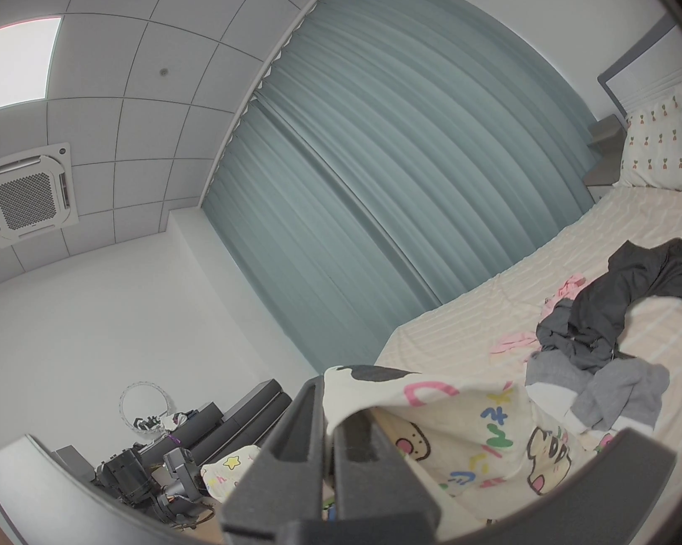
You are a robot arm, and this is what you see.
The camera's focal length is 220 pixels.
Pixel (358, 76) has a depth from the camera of 1.2 metres.
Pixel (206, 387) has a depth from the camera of 1.8 metres.
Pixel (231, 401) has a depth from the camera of 1.9 metres.
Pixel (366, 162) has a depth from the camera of 1.5 metres.
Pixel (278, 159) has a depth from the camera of 1.8 metres.
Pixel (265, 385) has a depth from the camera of 2.0 metres.
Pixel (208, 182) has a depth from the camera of 2.3 metres.
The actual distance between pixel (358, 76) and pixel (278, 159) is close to 1.0 metres.
